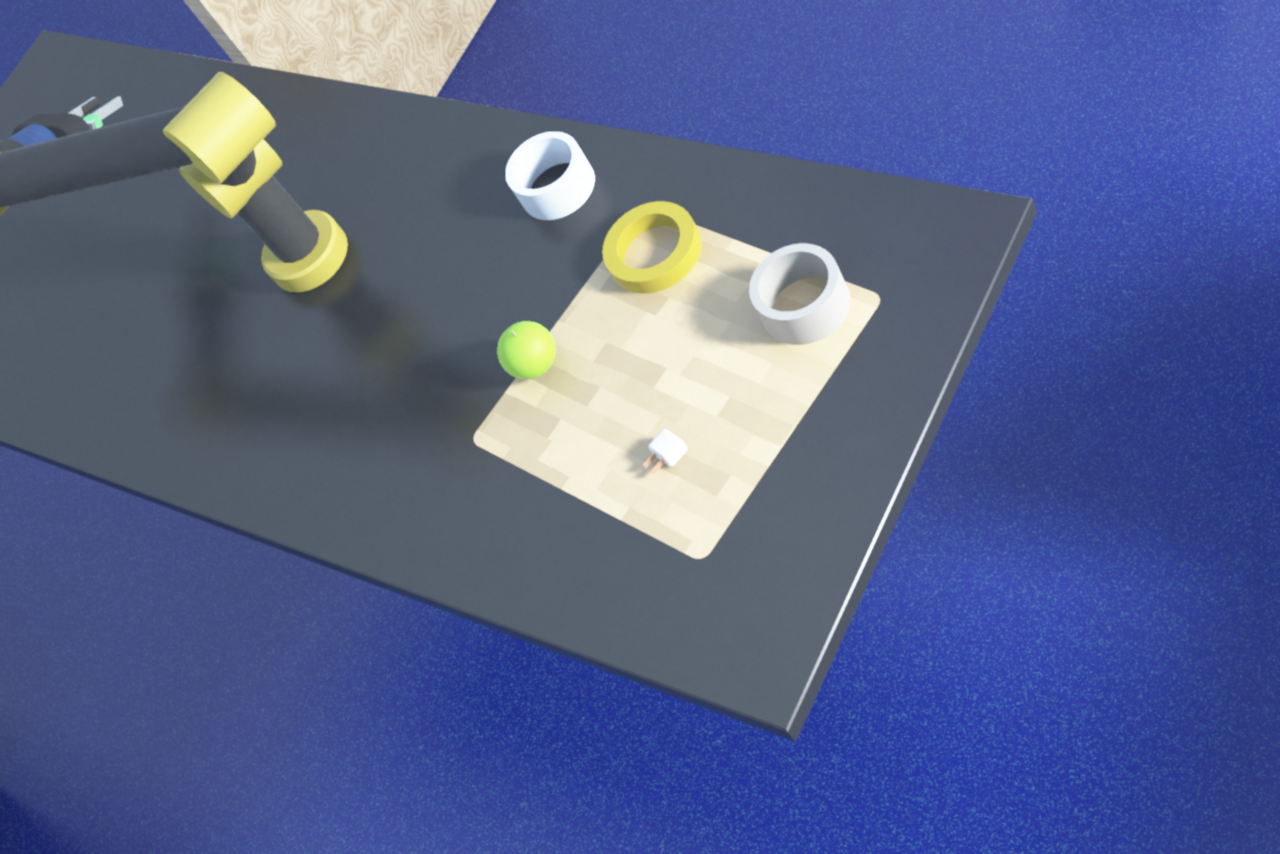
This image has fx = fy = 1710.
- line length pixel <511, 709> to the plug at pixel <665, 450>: 0.98 meters
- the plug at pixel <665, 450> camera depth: 1.77 meters
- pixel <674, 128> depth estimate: 3.13 meters
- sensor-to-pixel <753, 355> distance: 1.81 meters
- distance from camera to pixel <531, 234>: 2.02 meters
